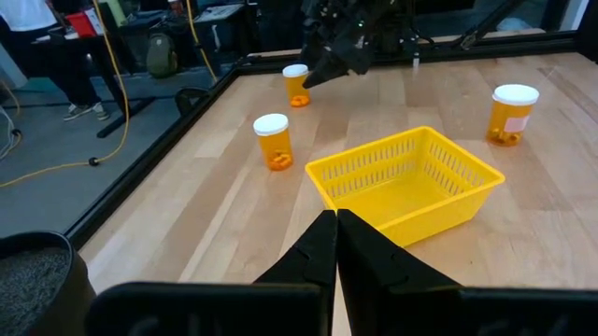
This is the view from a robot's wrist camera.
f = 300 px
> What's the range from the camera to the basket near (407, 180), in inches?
Approximately 14.0 in.
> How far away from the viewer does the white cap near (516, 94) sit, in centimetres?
Approximately 35.4 cm.
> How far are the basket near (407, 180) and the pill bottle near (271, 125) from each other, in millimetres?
Approximately 177 mm.
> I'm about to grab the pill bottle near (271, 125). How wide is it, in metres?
Approximately 0.039 m.
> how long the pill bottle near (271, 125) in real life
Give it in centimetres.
Approximately 7.4 cm.
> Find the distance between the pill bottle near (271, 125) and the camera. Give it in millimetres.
Approximately 378 mm.
